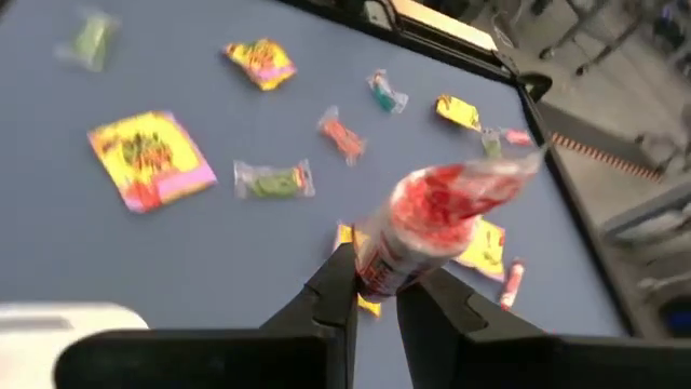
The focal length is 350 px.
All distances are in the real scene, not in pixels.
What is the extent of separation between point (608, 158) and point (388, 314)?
3.23 metres

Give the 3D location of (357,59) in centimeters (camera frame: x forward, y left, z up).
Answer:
(51.3, -1.4, 20.0)

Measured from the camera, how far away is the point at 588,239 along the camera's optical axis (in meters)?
0.51

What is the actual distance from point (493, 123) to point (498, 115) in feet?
0.11

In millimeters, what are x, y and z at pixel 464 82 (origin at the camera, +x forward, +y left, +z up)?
(612, -204, 199)

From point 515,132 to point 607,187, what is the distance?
2518 millimetres

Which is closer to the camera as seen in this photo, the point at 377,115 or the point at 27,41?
the point at 27,41

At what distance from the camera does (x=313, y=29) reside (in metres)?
0.51

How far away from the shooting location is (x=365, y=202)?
38.1 cm

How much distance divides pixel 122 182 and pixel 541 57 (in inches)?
152.75

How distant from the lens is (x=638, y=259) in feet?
7.06

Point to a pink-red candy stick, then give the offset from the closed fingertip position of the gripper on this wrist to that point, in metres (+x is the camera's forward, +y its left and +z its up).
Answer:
[432, 225], offset (-0.048, -0.004, 0.013)

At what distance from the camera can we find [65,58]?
12.57 inches

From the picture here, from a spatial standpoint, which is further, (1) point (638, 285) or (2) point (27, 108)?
(1) point (638, 285)

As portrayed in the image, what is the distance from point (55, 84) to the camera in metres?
0.30

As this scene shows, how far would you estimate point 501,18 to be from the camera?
3.41 m

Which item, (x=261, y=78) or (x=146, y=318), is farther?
(x=261, y=78)

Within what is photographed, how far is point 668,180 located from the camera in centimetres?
303.3
